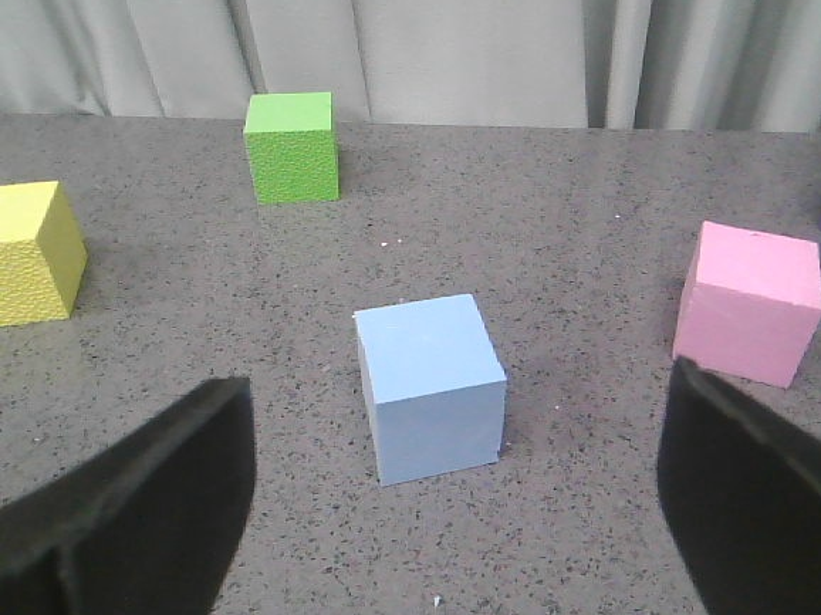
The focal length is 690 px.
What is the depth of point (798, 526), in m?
0.075
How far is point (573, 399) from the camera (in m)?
0.377
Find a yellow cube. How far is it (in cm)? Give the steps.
Pixel: (43, 249)
Edges: (43, 182), (43, 320)
Apparent size = 320 − 182 = 138 px
Actual size ≈ 8.3 cm
Depth = focal length × actual size / apparent size = 690 × 8.3 / 138 = 41.5 cm
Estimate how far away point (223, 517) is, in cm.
9.4
